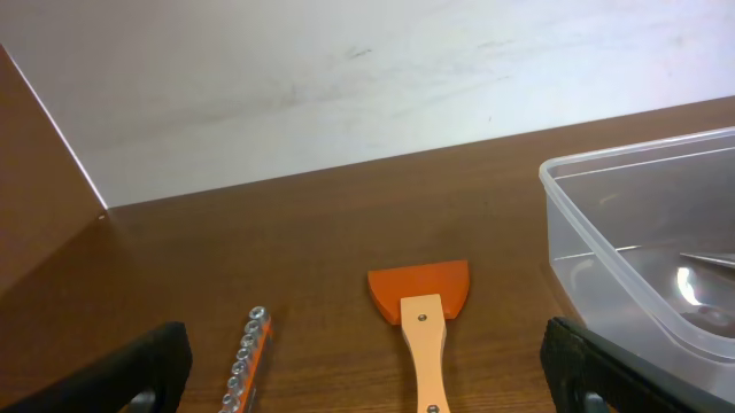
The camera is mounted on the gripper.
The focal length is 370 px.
> gripper close to the orange-bladed scraper at (419, 293): should it move right or left to line up?
Right
> Which horizontal direction in the frame leads the orange-bladed scraper at (419, 293) to the container at (641, 196)?
Right
> in the photo, does the container at (641, 196) have to go down or up to get to the orange-bladed scraper at (419, 293)?
Down
